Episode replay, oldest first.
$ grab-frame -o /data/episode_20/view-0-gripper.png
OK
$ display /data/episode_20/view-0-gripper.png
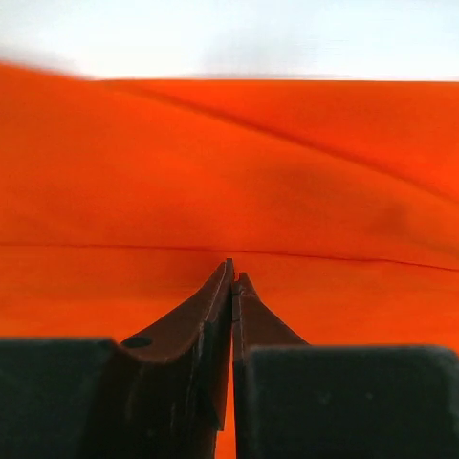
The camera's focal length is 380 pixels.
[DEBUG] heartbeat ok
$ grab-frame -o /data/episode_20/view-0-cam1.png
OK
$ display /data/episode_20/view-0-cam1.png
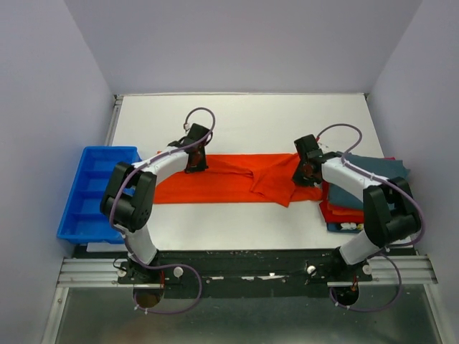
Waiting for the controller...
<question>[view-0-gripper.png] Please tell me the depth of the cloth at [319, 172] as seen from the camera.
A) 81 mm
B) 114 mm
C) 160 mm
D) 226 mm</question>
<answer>C</answer>
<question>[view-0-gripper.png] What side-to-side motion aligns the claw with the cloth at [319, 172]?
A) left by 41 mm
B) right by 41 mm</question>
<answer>B</answer>
